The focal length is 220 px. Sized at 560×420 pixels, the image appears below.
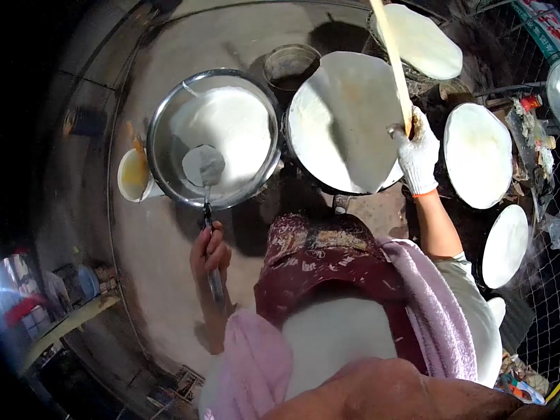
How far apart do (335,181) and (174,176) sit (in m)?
0.627

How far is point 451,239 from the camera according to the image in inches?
11.88

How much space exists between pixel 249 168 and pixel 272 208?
22.93 inches

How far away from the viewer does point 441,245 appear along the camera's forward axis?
0.309 metres

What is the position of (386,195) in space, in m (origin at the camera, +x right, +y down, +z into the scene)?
(0.702, -0.101, 1.302)

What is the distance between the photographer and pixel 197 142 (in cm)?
76.0

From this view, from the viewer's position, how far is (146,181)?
0.842m

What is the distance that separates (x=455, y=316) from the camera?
0.528 ft

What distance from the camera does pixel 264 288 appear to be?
0.334m

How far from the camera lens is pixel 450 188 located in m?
0.552

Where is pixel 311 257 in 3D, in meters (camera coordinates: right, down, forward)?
(0.058, 0.088, 0.390)

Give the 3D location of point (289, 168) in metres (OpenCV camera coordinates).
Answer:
(0.055, -0.265, 1.376)

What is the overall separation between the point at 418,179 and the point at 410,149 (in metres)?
0.051

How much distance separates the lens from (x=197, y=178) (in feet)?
1.472

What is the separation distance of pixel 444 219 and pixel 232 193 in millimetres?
721

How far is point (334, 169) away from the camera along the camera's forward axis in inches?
22.20
